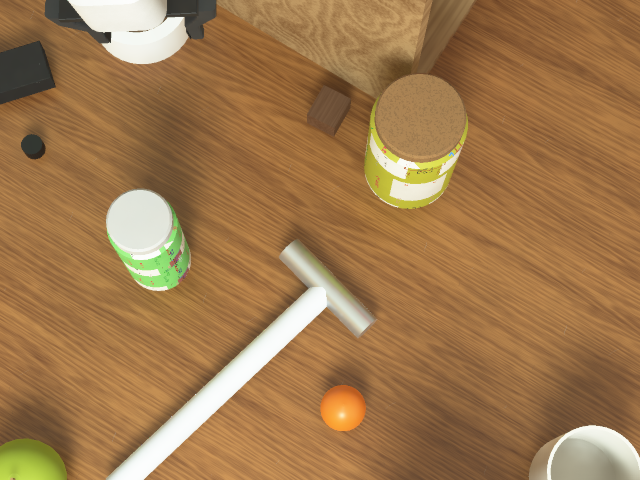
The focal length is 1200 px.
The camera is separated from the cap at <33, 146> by 119.9 cm.
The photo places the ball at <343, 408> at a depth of 110.9 cm.
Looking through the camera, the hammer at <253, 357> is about 113.8 cm away.
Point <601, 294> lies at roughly 118.2 cm from the camera.
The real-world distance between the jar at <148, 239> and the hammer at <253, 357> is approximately 17.4 cm.
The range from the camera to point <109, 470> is 113.5 cm.
